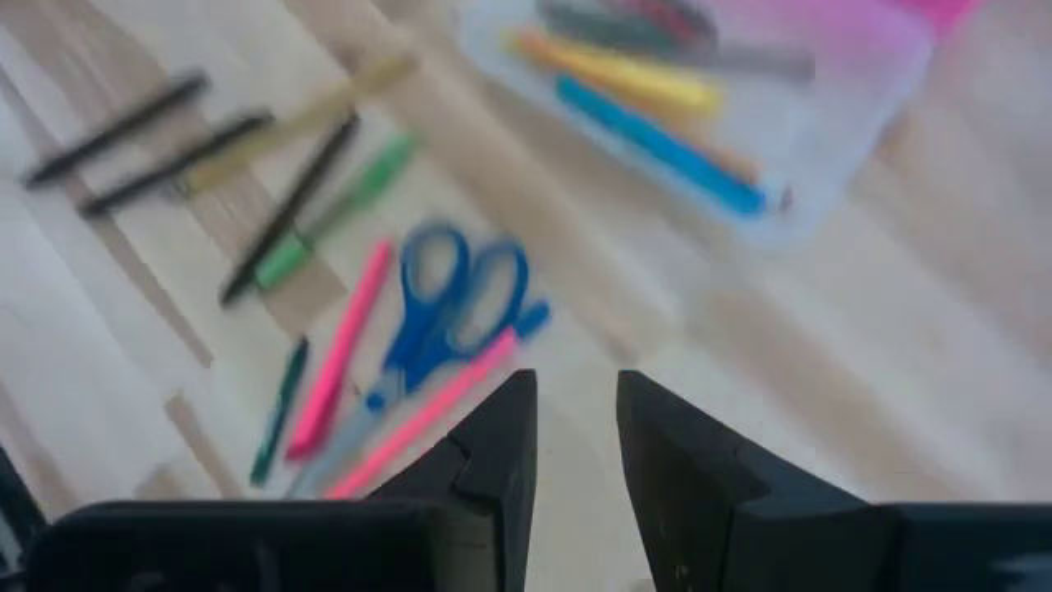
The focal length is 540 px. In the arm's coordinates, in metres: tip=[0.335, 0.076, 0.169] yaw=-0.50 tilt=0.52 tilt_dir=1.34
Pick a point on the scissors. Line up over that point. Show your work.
Scissors: pixel (429, 346)
Going straight down, the gripper lands at: (597, 380)
Gap right in the picture ≈ -0.093 m
Gap up in the picture ≈ 0.018 m
Picture right, in the arm's axes = (cos(yaw), sin(yaw)) = (cos(-0.50), sin(-0.50)) = (0.878, -0.479)
Picture up, in the arm's axes = (-sin(yaw), cos(yaw)) = (0.479, 0.878)
Move = gap right × picture right + gap up × picture up = -0.093 × (0.878, -0.479) + 0.018 × (0.479, 0.878) = (-0.073, 0.060) m
New position = tip + move = (0.335, 0.076) + (-0.073, 0.060) = (0.262, 0.136) m
Distance to move = √((-0.073)² + 0.060²) = 0.094 m
Lined up before moving (within 0.02 m)? 0.094 ≥ 0.02, so no
